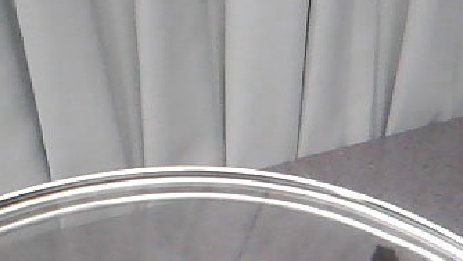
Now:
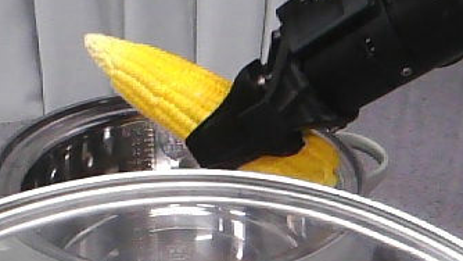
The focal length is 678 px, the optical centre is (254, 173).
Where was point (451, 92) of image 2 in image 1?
out of view
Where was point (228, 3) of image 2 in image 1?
[259, 74]
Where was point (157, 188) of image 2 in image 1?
moved
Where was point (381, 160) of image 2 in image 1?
out of view
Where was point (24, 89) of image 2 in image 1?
hidden
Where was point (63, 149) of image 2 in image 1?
out of view
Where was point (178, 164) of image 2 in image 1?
out of view
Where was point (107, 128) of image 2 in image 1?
out of view
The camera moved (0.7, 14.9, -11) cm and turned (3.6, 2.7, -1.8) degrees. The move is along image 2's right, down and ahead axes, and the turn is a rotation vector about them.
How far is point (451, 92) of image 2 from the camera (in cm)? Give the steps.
Match in image 1: out of view, so can't triangulate
Depth by eye ≈ 94.3 cm
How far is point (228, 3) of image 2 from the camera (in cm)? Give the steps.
Match in image 1: (259, 74)
Lens distortion: small
Without the rotation = (259, 74) rotated by (-3.6, -2.7, 1.8) degrees = (230, 117)
Shift in y = 117 − 3 = 114 px
Pixels from centre = 117 − 173 = -56 px
Depth = (focal length × move down − pixels from centre × move ahead) / shift = (678 × 14.9 − (-56) × (-11)) / 114 = (10102.2 − 616) / 114 = 9486.2 / 114 = 83.2 cm
